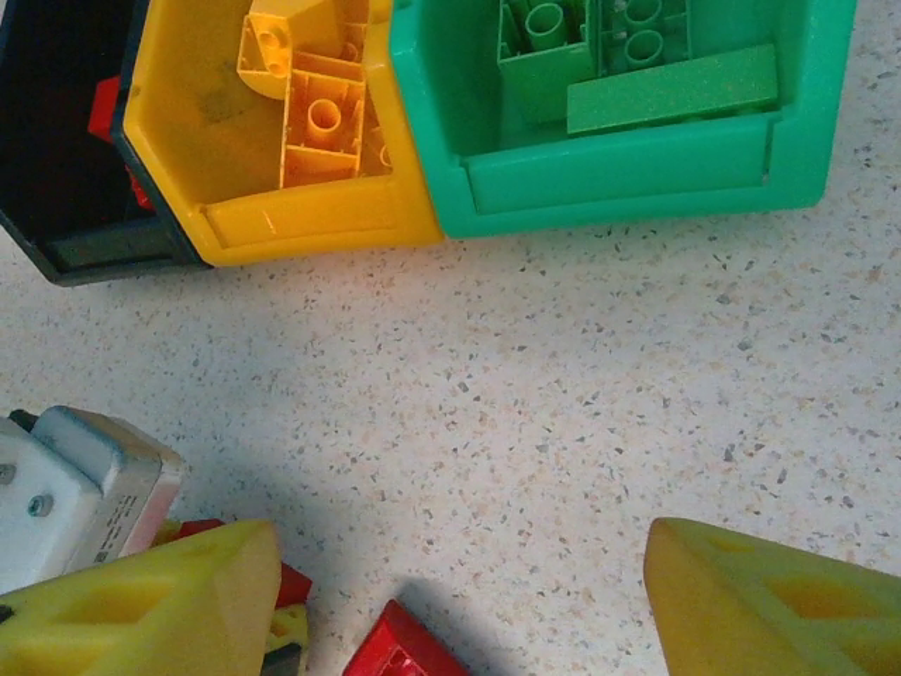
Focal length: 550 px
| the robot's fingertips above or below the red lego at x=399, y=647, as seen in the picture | above |
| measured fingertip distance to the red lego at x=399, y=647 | 4.8 in |
